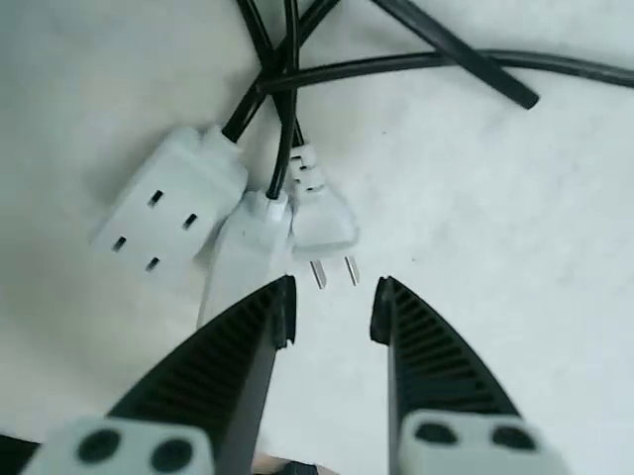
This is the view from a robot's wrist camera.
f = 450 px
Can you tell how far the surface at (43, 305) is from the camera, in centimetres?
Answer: Approx. 18.5cm
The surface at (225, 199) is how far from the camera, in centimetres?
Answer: Approx. 13.3cm
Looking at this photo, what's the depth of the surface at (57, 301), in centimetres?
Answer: Approx. 18.3cm
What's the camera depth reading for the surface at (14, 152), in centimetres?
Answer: Approx. 14.7cm
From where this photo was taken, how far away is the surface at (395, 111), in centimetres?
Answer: Approx. 13.5cm
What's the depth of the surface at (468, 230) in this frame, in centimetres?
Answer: Approx. 15.6cm
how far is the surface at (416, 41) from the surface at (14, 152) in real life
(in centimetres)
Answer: Approx. 13.2cm
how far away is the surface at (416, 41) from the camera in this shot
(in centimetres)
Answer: Approx. 12.4cm
